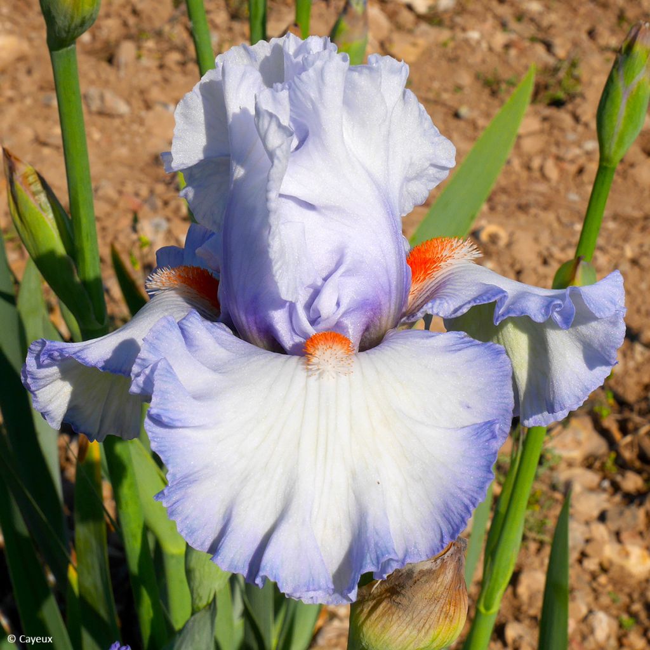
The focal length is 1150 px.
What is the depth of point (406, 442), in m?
0.280
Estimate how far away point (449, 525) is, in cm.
27.2
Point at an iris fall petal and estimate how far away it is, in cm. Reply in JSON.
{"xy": [323, 451], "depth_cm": 27.6}
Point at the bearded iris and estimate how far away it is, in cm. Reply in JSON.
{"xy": [324, 334], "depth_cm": 30.0}
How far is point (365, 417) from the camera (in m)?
0.282
